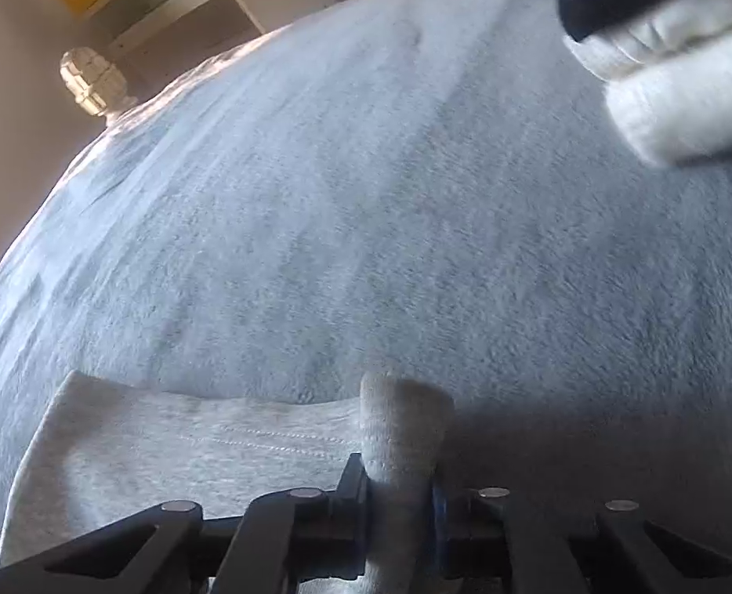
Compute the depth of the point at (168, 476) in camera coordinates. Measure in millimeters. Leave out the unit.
189
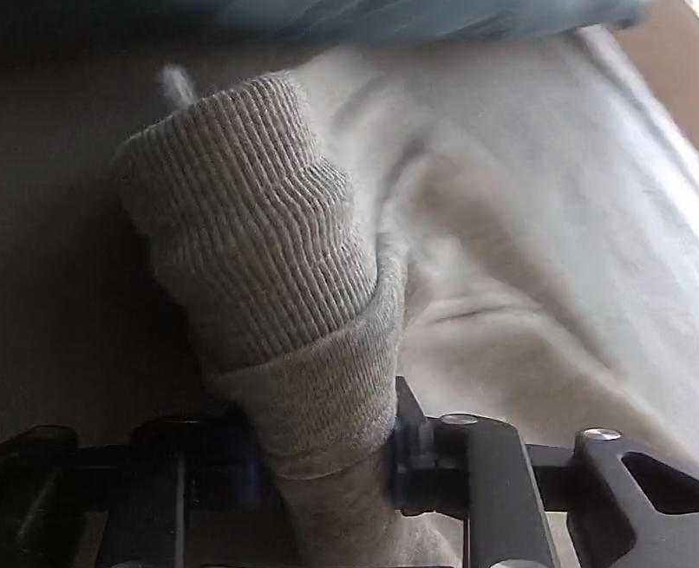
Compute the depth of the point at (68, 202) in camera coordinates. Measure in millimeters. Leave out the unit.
191
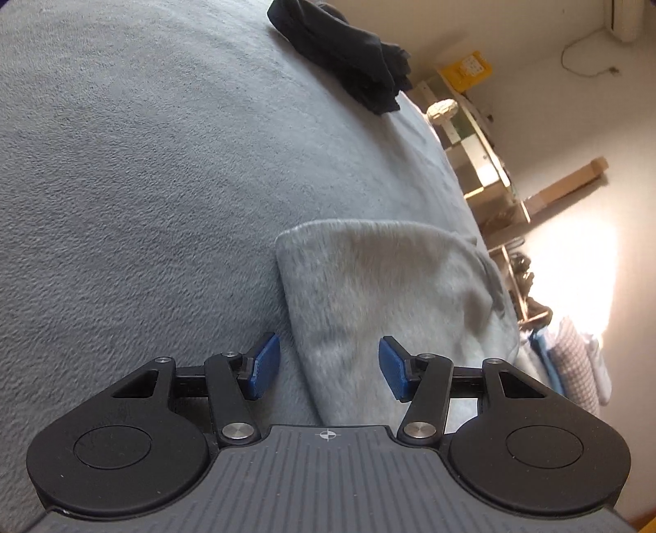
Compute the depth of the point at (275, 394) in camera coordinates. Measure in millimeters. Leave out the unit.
130
